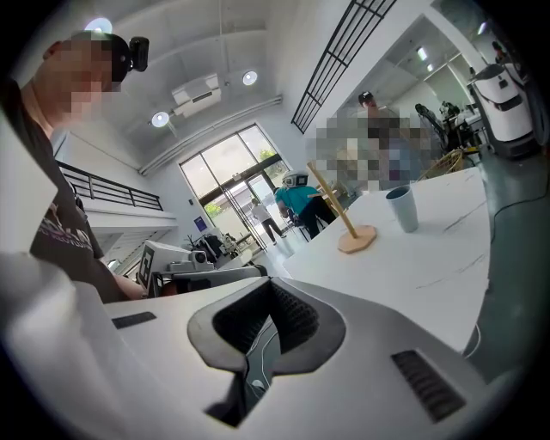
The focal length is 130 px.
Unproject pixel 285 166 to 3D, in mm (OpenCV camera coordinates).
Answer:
(488, -1847, 4569)

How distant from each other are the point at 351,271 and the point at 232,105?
541.3 cm

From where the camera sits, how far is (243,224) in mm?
4219

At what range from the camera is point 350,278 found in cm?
31.4

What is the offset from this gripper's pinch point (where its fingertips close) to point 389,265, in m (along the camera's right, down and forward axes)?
(0.300, 0.070, 0.143)

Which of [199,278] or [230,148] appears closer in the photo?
[199,278]

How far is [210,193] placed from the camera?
4081 mm

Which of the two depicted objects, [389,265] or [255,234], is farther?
[255,234]

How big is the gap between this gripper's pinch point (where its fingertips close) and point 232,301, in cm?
4.3

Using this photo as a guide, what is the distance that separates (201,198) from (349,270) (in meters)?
4.548

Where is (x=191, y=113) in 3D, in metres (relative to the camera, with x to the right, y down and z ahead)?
(-2.563, -3.284, 3.067)

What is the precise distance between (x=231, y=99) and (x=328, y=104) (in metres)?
3.263

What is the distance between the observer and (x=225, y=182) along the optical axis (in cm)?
419.6

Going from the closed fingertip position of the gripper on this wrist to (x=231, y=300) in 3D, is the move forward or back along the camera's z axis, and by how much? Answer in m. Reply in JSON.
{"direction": "back", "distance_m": 0.039}

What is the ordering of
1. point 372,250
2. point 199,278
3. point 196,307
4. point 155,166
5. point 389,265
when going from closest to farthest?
point 196,307 < point 199,278 < point 389,265 < point 372,250 < point 155,166

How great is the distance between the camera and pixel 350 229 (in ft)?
1.461

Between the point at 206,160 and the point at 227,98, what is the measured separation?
7.812ft

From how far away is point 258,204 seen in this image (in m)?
4.195

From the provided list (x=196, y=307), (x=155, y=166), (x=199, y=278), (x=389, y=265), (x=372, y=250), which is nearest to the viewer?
(x=196, y=307)

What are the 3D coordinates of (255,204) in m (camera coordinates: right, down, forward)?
(-0.544, -0.413, 4.201)

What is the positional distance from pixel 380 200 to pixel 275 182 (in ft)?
13.576

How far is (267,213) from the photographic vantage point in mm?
4194

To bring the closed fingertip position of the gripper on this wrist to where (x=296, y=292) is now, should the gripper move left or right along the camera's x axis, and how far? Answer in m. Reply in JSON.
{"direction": "right", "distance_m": 0.024}

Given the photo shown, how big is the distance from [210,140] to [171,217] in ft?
9.694

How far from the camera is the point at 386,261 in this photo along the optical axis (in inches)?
10.55

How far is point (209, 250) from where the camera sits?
3.491 metres
